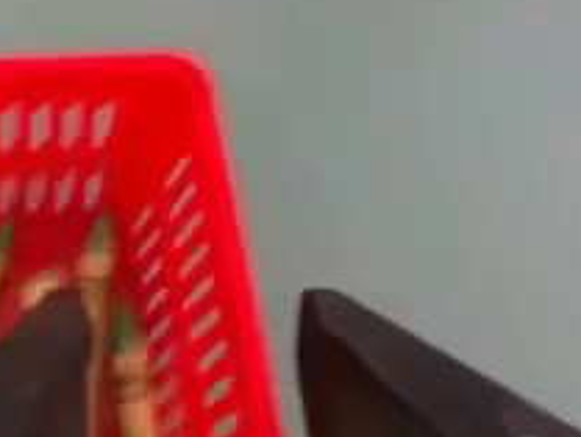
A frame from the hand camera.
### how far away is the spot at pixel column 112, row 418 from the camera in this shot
Roughly 20.9cm.

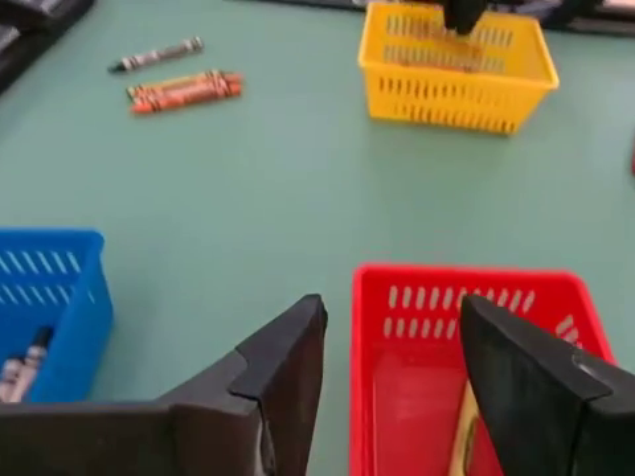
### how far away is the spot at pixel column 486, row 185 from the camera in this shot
Roughly 32.8cm.

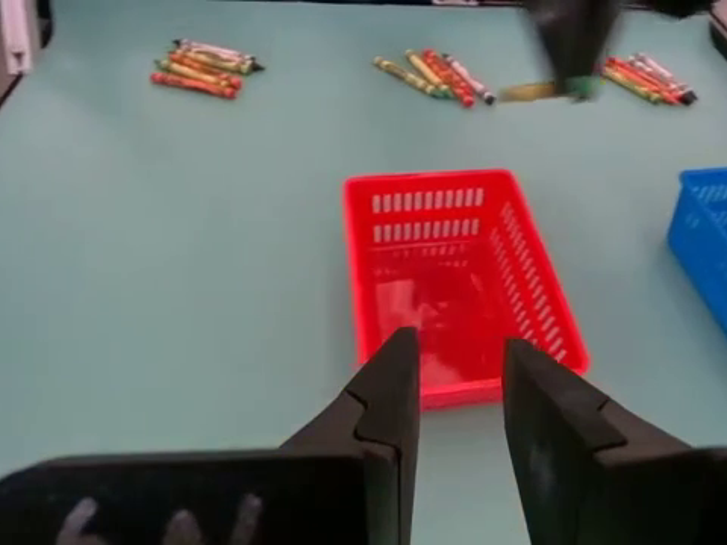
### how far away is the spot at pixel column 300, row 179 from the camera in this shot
Roughly 40.6cm.

